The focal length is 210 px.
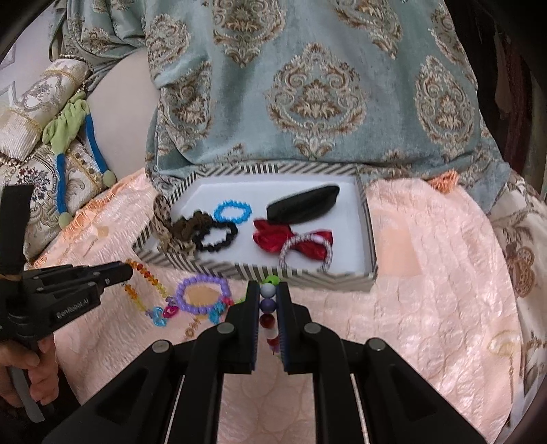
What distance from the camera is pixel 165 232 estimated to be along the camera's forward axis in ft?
1.00

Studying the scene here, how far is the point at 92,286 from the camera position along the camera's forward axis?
11.2 centimetres

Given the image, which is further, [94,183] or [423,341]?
[94,183]

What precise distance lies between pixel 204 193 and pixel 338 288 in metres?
0.31

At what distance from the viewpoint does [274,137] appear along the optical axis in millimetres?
400

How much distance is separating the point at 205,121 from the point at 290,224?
0.36 m

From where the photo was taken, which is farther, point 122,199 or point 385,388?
point 122,199

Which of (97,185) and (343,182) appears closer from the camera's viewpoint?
(343,182)

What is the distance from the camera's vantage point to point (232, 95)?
1.262 feet

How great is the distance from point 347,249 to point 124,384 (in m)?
0.26

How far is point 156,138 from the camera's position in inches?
18.97

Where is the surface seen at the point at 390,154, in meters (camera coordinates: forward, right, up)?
(0.332, 0.245, 0.153)

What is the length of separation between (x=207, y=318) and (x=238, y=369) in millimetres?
164

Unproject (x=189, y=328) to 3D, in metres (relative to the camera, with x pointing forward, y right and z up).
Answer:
(0.203, -0.082, -0.104)

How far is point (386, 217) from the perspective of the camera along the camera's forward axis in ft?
0.94

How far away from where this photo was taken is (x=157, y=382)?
0.04 m

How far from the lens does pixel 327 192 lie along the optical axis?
0.27 metres
